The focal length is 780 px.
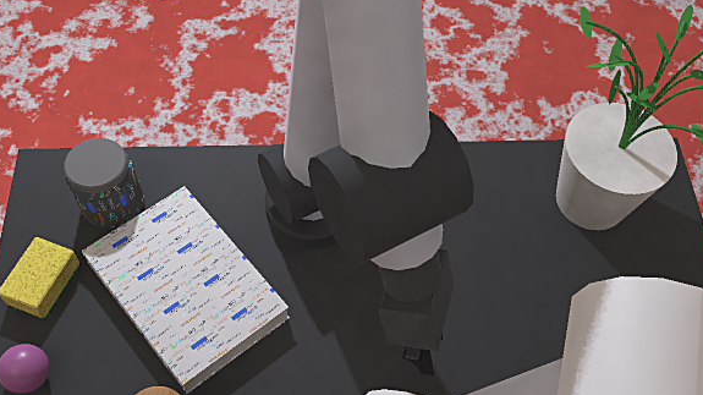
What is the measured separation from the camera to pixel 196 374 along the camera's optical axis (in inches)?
35.72

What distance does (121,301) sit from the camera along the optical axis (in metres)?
0.953

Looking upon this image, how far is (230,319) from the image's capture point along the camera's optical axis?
3.100 feet

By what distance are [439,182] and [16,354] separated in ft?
1.852

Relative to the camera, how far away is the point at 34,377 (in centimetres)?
89.3

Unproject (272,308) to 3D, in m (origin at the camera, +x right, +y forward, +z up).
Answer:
(-0.098, 0.954, -0.137)

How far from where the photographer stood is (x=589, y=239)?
1.060 m

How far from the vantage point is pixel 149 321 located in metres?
0.941

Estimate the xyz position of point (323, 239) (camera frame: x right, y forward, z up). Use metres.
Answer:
(-0.037, 1.015, -0.054)

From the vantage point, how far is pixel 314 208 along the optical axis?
967mm

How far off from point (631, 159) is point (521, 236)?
178 mm

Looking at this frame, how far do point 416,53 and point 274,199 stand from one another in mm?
465

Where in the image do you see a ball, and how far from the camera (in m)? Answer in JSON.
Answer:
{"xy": [22, 368], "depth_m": 0.885}

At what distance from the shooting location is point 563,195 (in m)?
1.050

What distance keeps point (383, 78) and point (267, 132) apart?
146.7 centimetres
